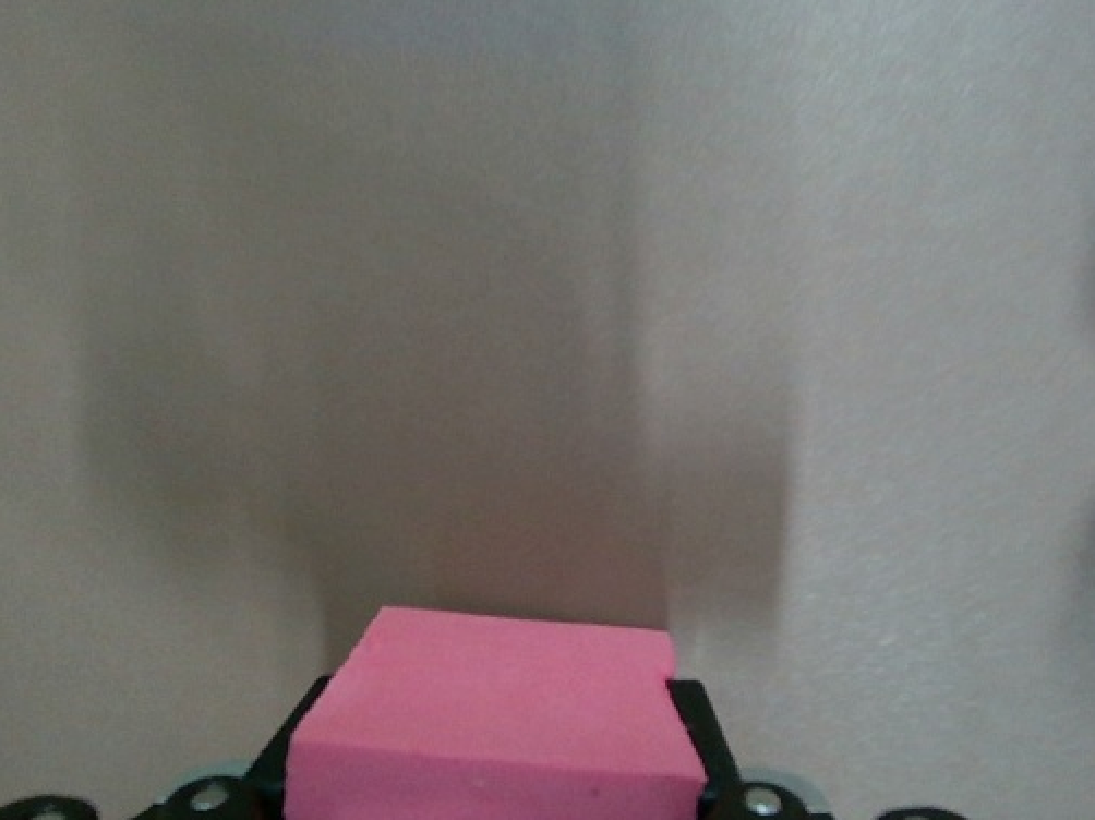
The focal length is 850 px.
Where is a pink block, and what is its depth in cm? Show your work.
Location: (496, 773)
Edges: (289, 773), (701, 785)
Size in pixels = sqrt((701 - 289)**2 + (785 - 773)**2) = 412 px
Actual size ~ 5.5 cm
Depth = focal length * actual size / size in pixels = 850 * 5.5 / 412 = 11.3 cm
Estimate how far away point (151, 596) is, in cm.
18.8
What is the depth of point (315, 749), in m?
0.112
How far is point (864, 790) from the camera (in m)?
0.173
